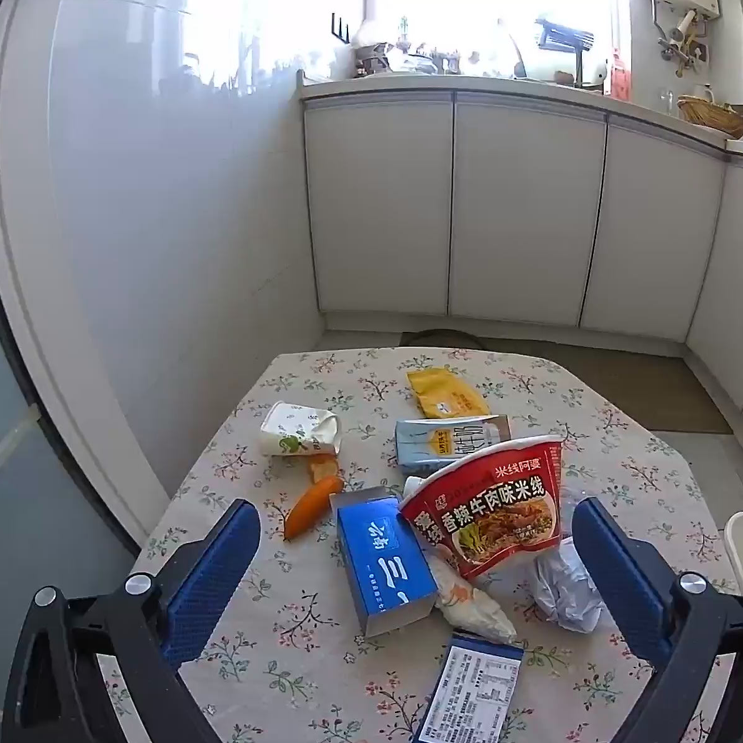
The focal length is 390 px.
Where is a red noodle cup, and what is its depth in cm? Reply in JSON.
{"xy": [485, 508], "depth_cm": 27.6}
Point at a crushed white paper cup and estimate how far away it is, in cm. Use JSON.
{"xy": [291, 430], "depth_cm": 40.7}
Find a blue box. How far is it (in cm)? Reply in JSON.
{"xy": [392, 582], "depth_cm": 26.6}
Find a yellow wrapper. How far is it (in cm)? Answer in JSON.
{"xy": [443, 396], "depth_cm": 48.0}
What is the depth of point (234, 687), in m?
0.213
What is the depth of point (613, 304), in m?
1.026
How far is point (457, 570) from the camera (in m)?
0.292
